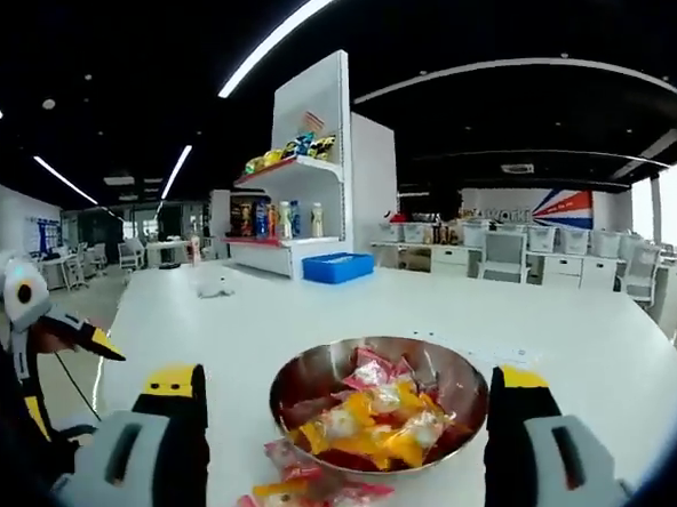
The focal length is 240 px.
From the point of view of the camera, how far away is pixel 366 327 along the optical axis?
52.5 centimetres

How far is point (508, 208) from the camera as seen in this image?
7335 millimetres

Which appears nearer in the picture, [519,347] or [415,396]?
[415,396]

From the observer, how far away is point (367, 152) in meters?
3.096

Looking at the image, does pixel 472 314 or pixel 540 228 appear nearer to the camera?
pixel 472 314

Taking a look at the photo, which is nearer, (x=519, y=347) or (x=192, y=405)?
(x=192, y=405)

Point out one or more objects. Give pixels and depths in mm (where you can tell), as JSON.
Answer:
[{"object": "loose marshmallows", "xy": [308, 496]}, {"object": "bowl", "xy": [379, 404], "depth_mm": 188}, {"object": "blue bin", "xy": [339, 267], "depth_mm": 936}]

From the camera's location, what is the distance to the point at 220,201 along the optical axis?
718.8 cm

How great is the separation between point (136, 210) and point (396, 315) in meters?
7.123

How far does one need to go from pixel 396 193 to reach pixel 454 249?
1.712m

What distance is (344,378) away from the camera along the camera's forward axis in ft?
0.830

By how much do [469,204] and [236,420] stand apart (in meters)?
8.877

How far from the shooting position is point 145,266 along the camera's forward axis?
14.460 ft

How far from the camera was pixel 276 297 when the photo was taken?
0.769m

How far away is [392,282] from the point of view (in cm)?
93.1

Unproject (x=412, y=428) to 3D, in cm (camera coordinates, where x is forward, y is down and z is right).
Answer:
(16.4, 15.5, 6.5)

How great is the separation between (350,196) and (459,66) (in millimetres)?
2226

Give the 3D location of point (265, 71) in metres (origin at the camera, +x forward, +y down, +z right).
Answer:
(2.143, -2.144, -0.861)
